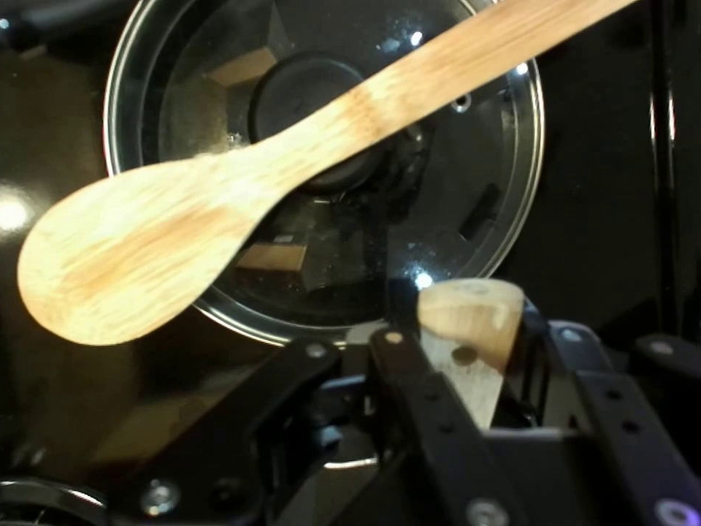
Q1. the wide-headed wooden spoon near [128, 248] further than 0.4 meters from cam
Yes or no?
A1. no

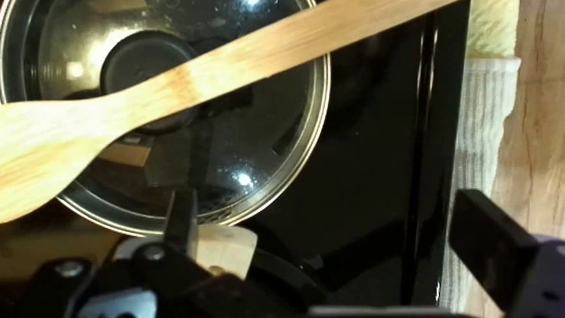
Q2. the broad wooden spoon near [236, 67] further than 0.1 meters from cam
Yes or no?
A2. yes

